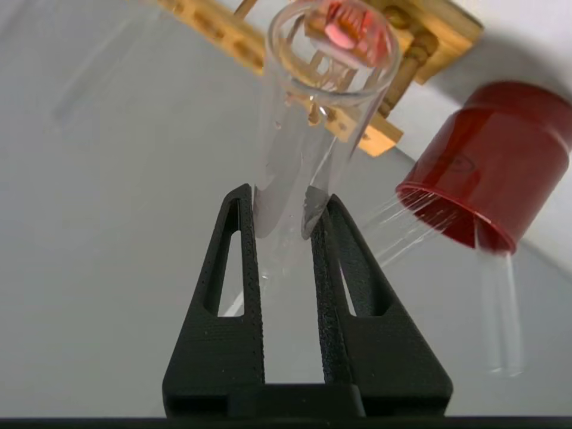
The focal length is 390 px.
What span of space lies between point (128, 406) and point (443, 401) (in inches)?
18.11

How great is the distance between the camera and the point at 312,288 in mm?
446

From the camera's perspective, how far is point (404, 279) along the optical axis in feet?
1.511

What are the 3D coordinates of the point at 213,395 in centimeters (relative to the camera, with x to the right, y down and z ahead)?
(-1.3, 3.2, 6.7)

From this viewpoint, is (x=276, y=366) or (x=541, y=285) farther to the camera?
(x=541, y=285)

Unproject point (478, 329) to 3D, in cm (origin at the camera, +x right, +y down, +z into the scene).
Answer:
(22.2, 13.4, 47.0)

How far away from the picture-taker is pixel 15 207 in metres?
0.409

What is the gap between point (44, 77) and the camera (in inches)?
16.18

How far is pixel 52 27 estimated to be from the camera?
1.348 ft

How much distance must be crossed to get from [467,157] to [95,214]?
0.374 m

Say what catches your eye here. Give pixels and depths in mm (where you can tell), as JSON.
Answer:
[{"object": "dark red cup", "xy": [496, 161], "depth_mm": 237}, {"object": "clear test tube", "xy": [312, 120]}]

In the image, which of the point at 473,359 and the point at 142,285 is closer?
the point at 142,285

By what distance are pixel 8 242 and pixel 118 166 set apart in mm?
154

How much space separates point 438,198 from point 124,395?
397 millimetres

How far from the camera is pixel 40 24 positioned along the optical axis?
0.409 m

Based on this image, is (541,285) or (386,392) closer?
(386,392)

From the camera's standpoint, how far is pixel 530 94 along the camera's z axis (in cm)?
24.7

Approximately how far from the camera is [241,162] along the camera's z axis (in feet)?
1.436
